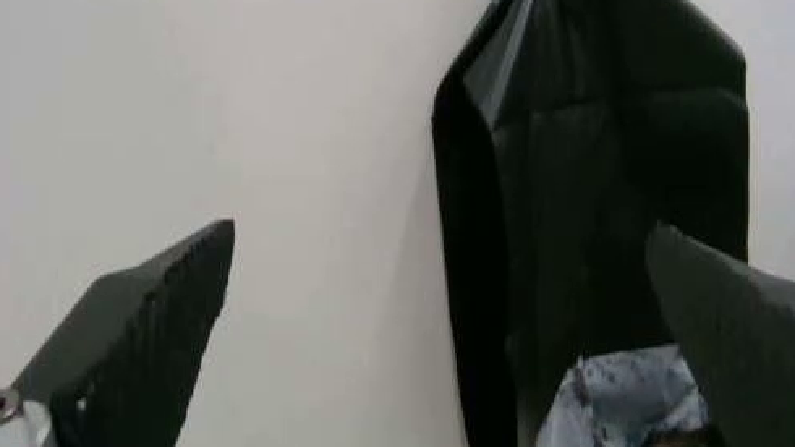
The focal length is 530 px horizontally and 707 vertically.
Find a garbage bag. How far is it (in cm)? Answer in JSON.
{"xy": [590, 110], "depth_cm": 46.5}
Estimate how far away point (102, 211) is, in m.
0.349
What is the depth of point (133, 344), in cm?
8.4
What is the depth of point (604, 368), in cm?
32.0
